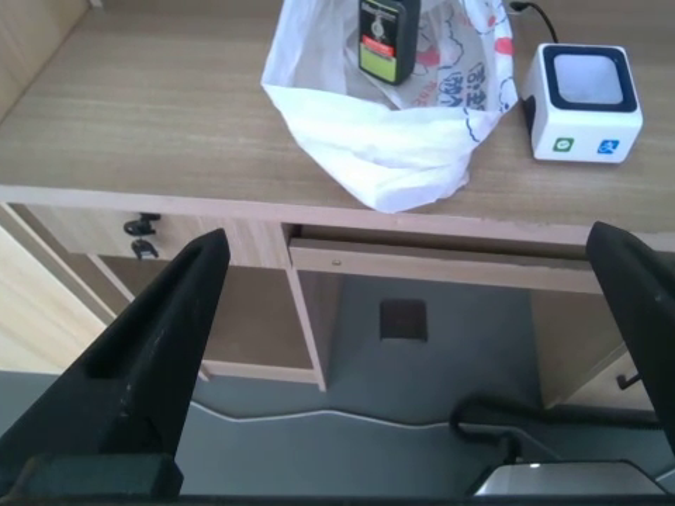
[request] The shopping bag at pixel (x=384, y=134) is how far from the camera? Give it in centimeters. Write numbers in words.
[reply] thirty-nine centimetres
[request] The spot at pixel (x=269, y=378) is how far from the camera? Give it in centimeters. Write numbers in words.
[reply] one hundred two centimetres
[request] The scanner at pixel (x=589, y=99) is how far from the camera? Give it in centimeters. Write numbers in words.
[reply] forty-three centimetres
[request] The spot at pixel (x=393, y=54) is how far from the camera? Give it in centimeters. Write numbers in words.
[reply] forty-nine centimetres
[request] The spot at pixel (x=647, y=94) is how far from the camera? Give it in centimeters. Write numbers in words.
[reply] fifty-two centimetres
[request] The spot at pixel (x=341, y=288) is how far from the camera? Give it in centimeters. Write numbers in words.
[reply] one hundred thirteen centimetres
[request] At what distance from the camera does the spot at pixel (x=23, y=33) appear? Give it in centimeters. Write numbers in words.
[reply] fifty-three centimetres
